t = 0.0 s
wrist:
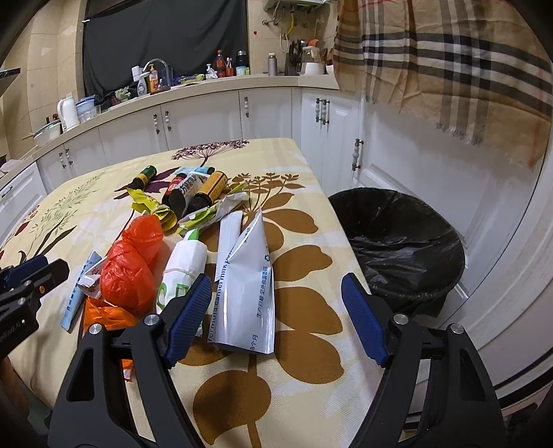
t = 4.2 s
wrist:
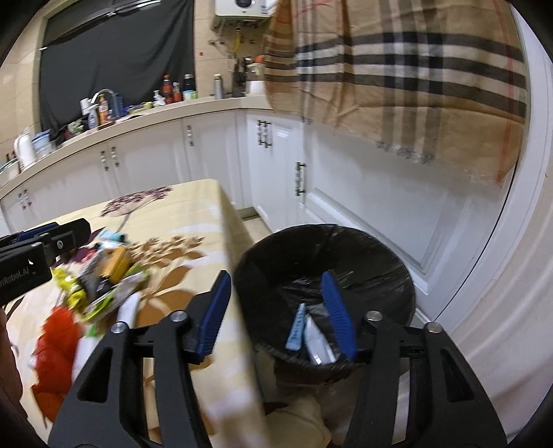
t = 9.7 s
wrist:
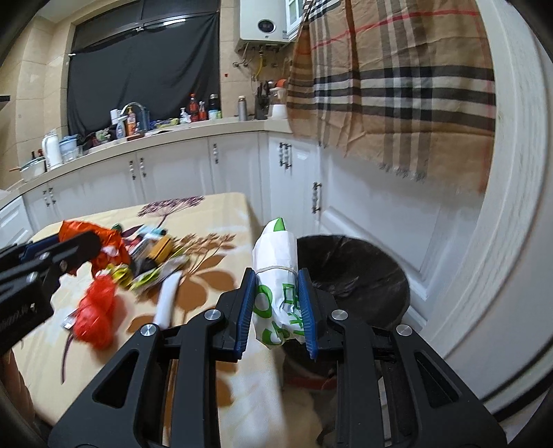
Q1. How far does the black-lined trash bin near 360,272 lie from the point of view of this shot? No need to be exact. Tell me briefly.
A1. About 43 cm from the camera.

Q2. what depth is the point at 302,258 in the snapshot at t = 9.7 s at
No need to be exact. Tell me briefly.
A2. Maybe 46 cm.

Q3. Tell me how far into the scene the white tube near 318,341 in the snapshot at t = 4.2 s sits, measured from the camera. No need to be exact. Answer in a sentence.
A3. Its depth is about 29 cm.

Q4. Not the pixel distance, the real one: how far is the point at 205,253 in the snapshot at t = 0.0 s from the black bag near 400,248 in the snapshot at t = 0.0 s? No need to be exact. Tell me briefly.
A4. Approximately 37 cm.

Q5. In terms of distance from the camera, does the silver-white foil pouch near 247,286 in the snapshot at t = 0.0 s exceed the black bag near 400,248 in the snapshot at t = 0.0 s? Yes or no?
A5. no

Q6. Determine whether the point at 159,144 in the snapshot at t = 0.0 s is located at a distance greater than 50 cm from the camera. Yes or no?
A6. yes

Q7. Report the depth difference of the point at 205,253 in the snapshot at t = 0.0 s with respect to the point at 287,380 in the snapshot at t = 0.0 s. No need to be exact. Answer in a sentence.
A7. I'd say 6 cm.

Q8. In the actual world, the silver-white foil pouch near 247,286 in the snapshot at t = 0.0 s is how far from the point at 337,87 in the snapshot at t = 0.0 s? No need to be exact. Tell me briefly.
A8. About 79 cm apart.

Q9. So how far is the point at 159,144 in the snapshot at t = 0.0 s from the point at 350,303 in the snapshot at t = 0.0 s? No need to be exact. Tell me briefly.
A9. Estimated: 125 cm.

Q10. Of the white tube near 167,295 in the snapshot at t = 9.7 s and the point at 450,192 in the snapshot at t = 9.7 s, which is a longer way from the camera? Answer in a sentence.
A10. The point at 450,192 in the snapshot at t = 9.7 s is further away.

